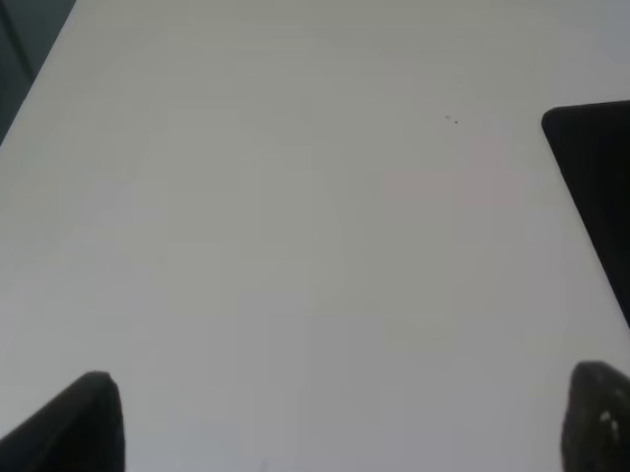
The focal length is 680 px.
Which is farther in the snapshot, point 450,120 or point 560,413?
point 450,120

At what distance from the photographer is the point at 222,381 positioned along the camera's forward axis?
16.19 inches

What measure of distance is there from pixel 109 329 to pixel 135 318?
1.8 cm

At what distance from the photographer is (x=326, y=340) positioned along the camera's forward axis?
0.427 meters

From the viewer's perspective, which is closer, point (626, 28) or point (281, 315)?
point (281, 315)

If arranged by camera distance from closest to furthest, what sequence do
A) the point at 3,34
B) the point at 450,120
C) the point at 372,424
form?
the point at 372,424
the point at 450,120
the point at 3,34

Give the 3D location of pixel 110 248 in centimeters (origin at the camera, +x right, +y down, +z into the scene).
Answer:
(-14.2, 0.9, 47.4)

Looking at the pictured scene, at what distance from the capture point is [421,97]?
0.568 m

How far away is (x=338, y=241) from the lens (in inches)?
18.73

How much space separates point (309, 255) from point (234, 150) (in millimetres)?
119

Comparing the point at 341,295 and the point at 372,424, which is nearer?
the point at 372,424

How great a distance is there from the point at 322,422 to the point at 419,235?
151mm

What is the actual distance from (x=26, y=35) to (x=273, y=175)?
0.515 metres

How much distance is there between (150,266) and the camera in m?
0.464

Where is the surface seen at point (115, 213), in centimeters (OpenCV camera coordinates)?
(-14.5, -1.7, 49.4)

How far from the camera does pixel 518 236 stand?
0.476 meters

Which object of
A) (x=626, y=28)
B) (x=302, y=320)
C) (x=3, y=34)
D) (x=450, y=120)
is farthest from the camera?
(x=3, y=34)

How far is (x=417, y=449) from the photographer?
385 mm

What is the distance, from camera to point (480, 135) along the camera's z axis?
1.765ft

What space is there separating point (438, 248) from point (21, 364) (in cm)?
27.7

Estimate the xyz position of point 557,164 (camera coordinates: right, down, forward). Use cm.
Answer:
(18.3, -5.4, 51.8)

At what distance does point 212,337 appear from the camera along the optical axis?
43.0cm

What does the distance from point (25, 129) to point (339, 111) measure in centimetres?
25.4
